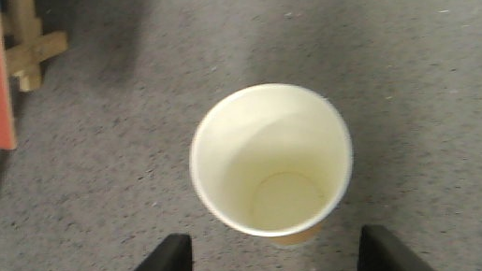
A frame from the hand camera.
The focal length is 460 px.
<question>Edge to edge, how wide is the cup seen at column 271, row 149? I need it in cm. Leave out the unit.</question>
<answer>9.1</answer>
